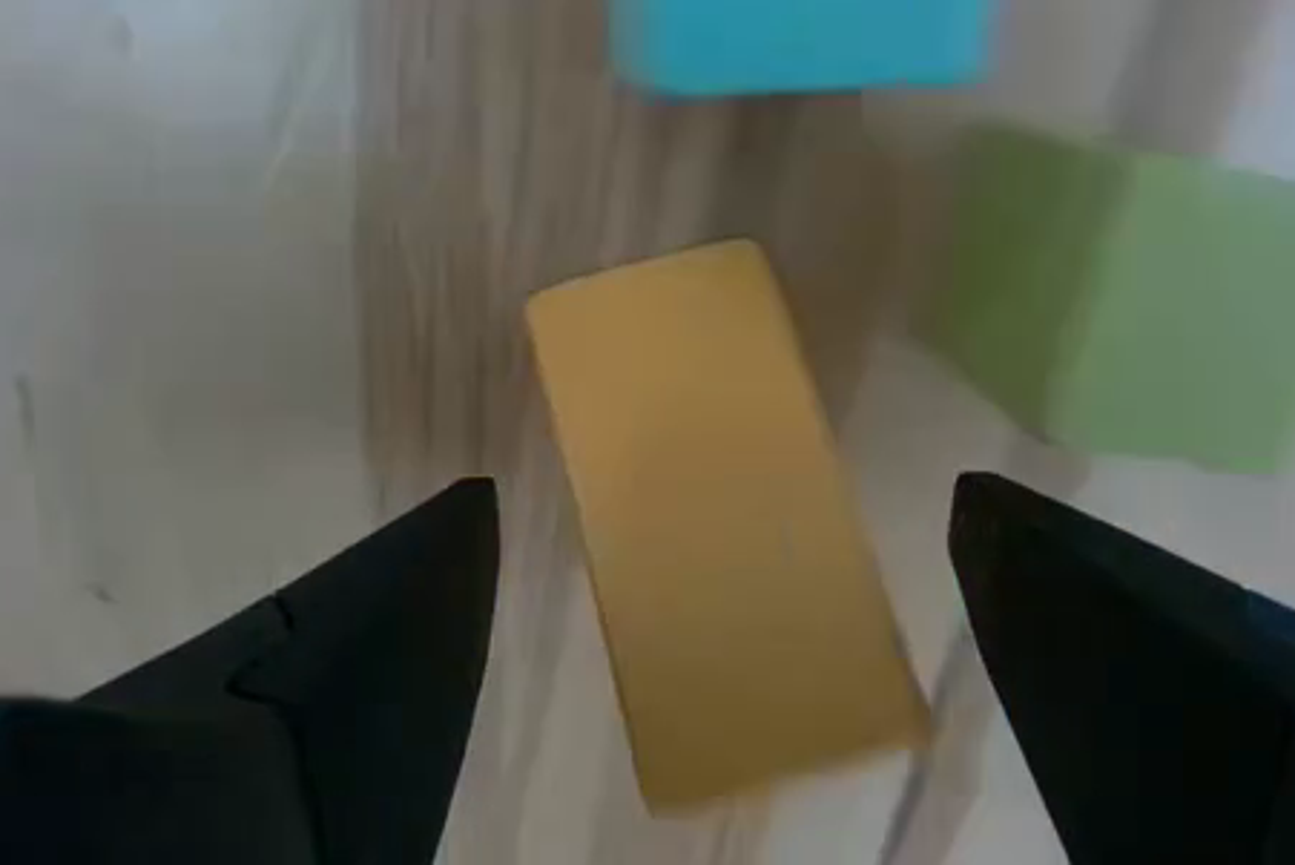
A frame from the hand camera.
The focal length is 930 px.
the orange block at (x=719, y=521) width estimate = 2.7 centimetres.
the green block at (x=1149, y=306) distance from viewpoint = 9.0 centimetres.
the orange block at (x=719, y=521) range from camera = 9.3 centimetres.
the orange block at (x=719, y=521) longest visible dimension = 5.6 centimetres.
